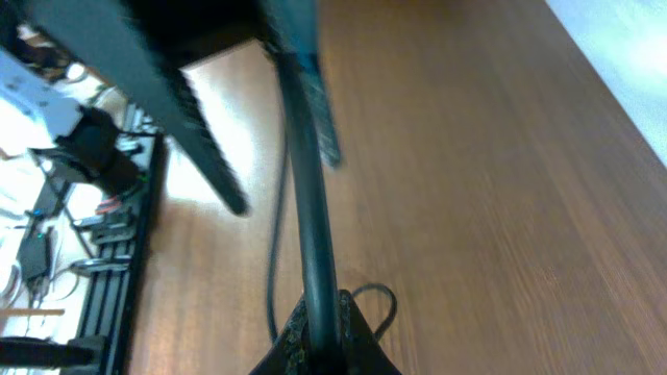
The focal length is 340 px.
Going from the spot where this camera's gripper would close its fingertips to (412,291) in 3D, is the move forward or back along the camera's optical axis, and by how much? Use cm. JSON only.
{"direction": "forward", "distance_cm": 32.5}

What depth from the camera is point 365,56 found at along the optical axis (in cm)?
63.2

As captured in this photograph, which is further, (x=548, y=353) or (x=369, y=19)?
(x=369, y=19)

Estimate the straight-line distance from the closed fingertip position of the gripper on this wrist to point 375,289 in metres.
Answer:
0.350

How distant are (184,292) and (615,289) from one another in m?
0.535

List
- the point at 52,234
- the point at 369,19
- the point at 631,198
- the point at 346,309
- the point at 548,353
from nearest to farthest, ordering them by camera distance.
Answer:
the point at 346,309, the point at 548,353, the point at 631,198, the point at 52,234, the point at 369,19

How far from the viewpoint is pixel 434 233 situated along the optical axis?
452mm

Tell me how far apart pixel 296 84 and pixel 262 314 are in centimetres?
39.0

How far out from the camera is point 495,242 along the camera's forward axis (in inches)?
17.18

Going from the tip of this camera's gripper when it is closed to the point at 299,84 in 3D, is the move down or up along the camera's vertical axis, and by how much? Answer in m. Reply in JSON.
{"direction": "up", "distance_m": 0.065}

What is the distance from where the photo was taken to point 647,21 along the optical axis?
45.4cm

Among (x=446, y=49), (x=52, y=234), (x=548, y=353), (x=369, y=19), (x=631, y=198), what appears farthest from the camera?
(x=369, y=19)

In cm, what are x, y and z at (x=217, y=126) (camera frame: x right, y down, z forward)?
(-20.0, -10.5, 59.6)

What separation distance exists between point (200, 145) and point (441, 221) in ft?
1.340

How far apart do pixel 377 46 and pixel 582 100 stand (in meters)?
0.352

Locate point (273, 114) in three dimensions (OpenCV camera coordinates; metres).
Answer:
(-0.100, -0.126, 0.593)

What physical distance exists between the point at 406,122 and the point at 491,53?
0.216 metres

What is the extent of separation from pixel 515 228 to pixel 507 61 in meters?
0.313

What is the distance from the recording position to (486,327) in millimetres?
390

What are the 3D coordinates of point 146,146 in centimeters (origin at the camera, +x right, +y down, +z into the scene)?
(-30.7, -6.6, 55.9)

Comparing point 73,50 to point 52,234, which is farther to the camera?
point 52,234

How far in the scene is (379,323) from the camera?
0.407 meters

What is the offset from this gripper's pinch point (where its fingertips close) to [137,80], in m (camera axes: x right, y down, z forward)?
(-0.053, -0.064, -0.002)

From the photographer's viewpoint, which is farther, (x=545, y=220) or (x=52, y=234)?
(x=52, y=234)

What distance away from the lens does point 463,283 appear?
1.366 feet

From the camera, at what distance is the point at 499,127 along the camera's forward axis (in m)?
0.520

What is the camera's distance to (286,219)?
491mm
